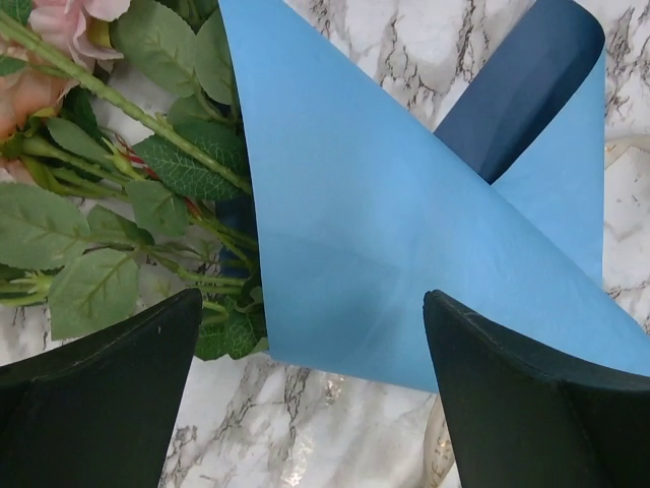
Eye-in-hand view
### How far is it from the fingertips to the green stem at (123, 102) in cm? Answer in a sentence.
I'd put it at 11.7 cm.

